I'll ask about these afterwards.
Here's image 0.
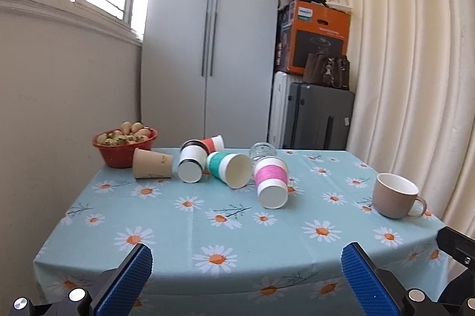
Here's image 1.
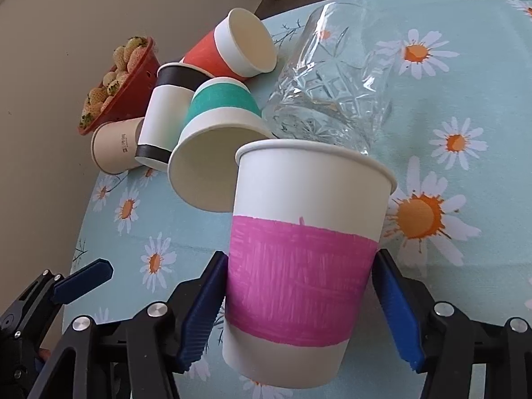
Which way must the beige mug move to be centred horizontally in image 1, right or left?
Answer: right
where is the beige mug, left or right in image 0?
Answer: right
